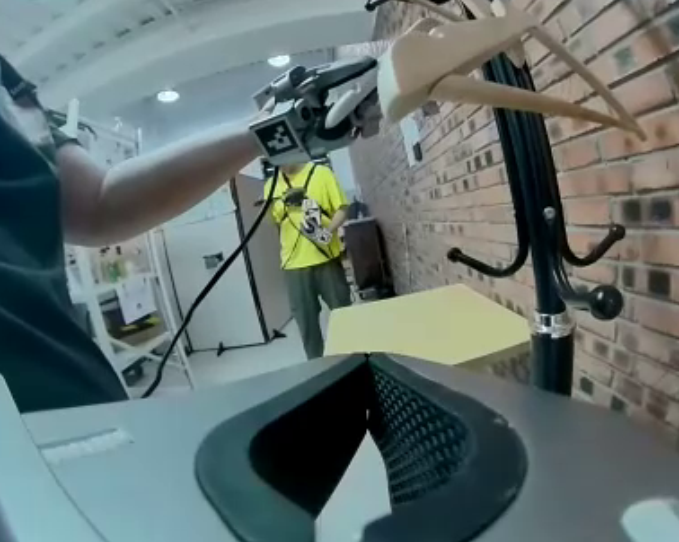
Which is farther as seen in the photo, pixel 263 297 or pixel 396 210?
pixel 263 297

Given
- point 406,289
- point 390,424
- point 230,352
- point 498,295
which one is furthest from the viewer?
point 230,352

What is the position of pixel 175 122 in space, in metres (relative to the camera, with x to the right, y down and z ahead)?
(-2.586, -2.152, 3.461)

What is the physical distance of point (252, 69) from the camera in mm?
3349

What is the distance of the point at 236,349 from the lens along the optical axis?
293.6 centimetres

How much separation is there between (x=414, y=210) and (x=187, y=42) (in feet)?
6.541

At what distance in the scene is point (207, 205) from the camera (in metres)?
2.635

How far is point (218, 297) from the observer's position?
2.831 meters

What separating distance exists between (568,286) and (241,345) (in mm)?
3139

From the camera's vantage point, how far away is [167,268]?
276.9 centimetres

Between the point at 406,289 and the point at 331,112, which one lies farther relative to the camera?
the point at 406,289

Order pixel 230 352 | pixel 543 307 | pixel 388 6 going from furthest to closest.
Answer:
pixel 230 352 > pixel 388 6 > pixel 543 307

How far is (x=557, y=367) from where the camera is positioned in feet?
0.798

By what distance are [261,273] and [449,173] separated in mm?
2428

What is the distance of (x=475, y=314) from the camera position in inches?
33.51

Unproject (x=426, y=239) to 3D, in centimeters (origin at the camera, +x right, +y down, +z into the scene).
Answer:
(53.0, -18.4, 158.7)

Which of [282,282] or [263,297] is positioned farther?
[282,282]

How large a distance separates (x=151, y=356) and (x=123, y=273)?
526mm

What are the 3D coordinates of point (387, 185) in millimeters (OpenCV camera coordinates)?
(434, -780, 2368)

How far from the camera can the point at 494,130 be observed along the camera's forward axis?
0.622 meters

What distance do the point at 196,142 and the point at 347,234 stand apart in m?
3.132

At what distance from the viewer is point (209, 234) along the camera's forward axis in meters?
2.694

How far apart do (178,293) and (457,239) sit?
9.458 ft
